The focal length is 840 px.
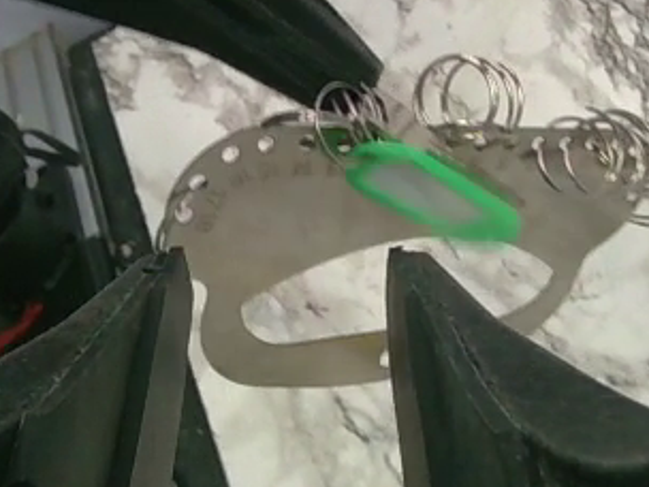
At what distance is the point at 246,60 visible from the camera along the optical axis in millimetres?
169

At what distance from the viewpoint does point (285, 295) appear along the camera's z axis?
47.6 centimetres

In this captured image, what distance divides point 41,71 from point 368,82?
1.975 feet

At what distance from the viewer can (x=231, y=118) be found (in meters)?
0.582

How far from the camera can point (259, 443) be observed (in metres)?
0.430

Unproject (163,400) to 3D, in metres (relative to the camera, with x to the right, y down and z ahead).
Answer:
(-0.025, 0.024, 0.134)

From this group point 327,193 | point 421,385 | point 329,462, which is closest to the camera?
point 421,385

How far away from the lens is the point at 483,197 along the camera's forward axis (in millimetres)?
201

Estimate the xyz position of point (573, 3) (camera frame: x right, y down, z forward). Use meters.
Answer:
(0.158, -0.152, 0.519)

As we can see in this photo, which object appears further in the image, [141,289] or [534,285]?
[534,285]

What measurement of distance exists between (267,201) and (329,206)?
1.4 centimetres

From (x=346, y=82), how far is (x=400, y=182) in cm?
2.6

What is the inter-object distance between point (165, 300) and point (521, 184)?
111 mm

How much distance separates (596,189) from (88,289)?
38.3cm

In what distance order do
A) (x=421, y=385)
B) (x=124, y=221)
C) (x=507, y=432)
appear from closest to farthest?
1. (x=507, y=432)
2. (x=421, y=385)
3. (x=124, y=221)

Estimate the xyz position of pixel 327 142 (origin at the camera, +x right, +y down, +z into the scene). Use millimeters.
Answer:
(1, -23, 185)

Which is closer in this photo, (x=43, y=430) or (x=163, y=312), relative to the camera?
(x=43, y=430)

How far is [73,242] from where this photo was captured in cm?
54.5

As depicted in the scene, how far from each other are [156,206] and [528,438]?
509mm

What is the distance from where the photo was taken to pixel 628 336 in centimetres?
38.8

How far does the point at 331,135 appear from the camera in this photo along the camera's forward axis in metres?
0.184

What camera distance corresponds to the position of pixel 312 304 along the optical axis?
0.466 meters

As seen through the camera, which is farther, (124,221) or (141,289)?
(124,221)
